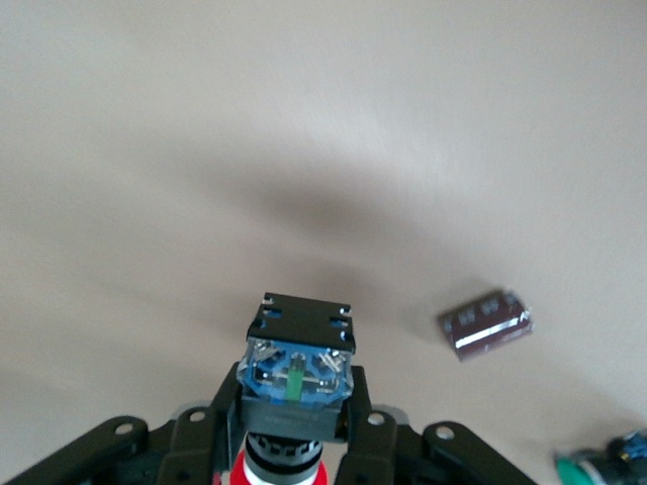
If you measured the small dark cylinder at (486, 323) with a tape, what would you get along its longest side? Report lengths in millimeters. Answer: roughly 53 mm
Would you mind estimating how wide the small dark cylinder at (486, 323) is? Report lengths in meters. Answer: roughly 0.03 m
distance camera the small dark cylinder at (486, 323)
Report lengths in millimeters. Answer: roughly 249 mm
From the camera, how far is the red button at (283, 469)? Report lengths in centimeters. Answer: roughly 14 cm
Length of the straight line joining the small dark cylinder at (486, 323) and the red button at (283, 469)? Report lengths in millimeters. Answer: roughly 164 mm
